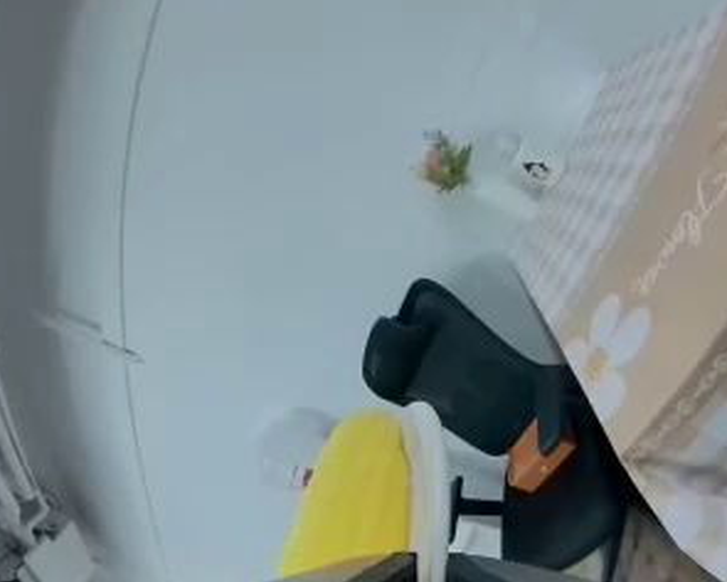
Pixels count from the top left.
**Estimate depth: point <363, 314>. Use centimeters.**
140 centimeters.

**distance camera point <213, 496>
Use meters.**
2.01 meters.

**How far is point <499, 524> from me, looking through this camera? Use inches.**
46 inches.

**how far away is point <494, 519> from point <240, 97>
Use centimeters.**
179 centimeters.

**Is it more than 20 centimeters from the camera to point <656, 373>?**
Yes.

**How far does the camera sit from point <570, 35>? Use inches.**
37 inches.

